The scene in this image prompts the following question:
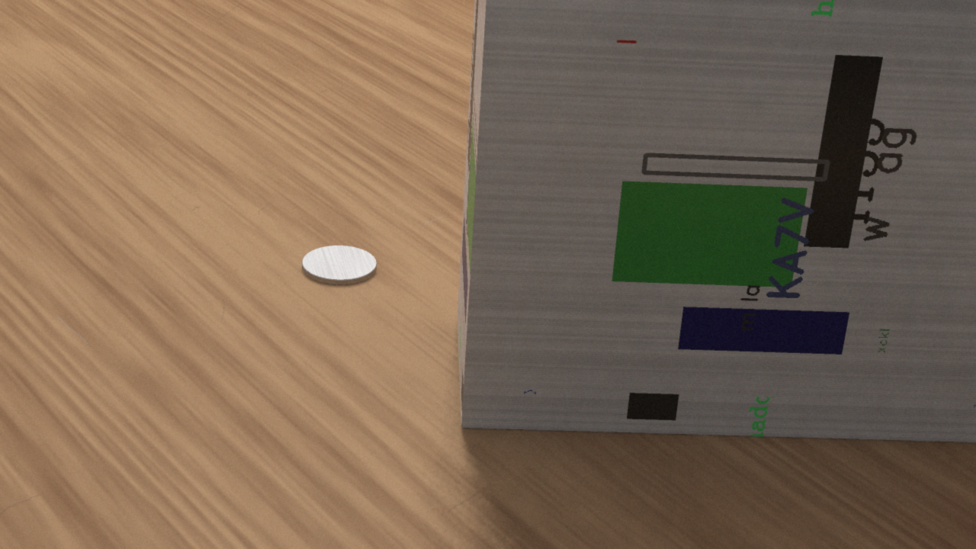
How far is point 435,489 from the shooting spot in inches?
16.06

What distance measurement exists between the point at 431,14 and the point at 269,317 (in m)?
0.29

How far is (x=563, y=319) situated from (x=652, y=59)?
0.242 feet

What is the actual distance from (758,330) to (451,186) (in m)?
0.18

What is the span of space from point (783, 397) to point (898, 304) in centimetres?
3.9

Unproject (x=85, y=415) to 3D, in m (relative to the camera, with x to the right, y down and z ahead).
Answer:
(-0.107, 0.037, 0.429)

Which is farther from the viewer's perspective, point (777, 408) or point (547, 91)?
point (777, 408)

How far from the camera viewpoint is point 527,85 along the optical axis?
387 millimetres

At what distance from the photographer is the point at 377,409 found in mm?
439

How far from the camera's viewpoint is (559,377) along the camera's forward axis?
426 mm

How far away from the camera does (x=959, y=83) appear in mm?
391

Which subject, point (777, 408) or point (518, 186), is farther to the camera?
point (777, 408)

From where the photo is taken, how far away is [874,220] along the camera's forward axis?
408mm

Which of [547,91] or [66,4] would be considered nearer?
[547,91]

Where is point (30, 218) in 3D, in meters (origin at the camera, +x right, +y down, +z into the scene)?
(-0.151, -0.018, 0.530)

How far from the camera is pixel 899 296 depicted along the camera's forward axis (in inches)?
16.47

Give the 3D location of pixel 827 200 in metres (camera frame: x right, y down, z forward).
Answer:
(0.085, -0.018, 0.405)

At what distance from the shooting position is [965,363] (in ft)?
1.41

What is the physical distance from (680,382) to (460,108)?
9.32 inches

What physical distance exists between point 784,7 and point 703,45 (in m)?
0.02

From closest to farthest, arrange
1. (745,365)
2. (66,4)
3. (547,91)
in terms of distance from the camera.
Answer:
(547,91) < (745,365) < (66,4)

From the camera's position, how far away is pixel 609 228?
40.6 centimetres

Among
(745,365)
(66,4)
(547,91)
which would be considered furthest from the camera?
(66,4)
